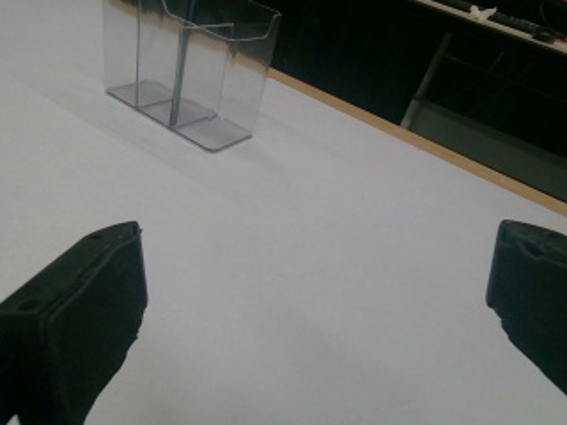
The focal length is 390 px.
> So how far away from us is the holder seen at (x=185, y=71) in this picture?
279 mm or so.
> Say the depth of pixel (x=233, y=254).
Roughly 221 mm from the viewpoint.
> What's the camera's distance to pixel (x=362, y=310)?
About 214 mm from the camera.
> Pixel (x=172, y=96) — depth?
Roughly 295 mm from the viewpoint.
